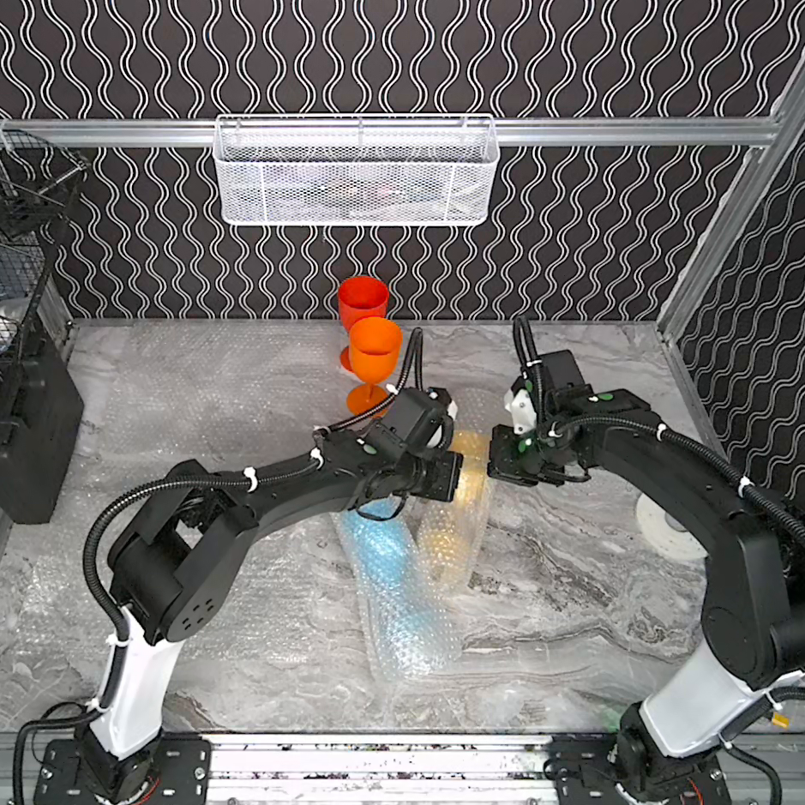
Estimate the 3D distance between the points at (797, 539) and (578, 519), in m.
0.54
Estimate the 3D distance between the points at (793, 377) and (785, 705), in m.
0.57
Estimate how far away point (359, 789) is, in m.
0.75
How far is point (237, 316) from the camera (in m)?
1.26
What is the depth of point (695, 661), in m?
0.57
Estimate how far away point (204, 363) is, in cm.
115.8
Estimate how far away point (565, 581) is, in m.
0.91
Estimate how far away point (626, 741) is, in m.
0.68
